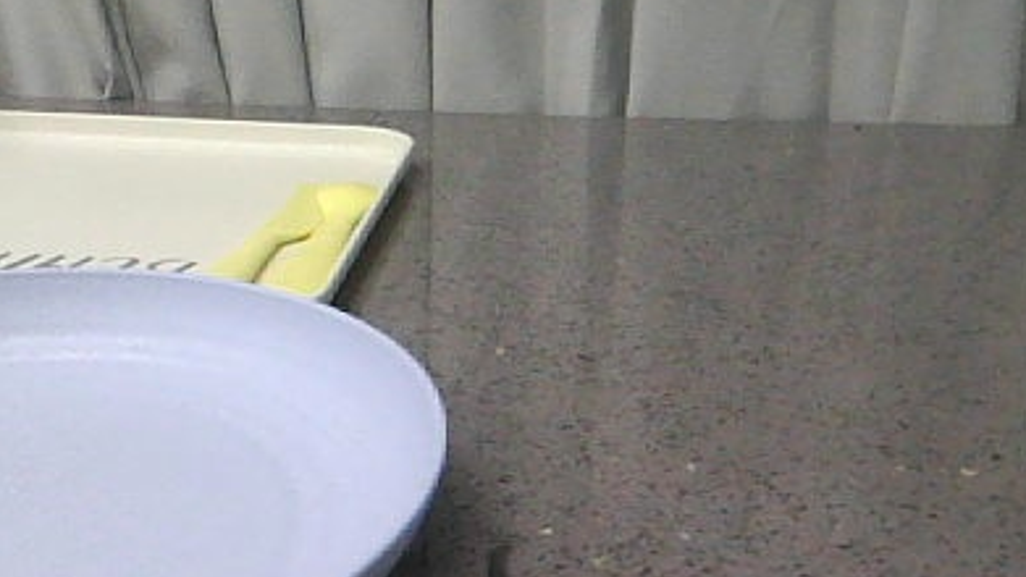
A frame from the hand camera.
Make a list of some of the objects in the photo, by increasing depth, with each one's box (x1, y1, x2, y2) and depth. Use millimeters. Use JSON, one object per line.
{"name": "yellow knife", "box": [257, 184, 378, 296], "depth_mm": 479}
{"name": "yellow knife", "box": [199, 184, 325, 281], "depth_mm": 546}

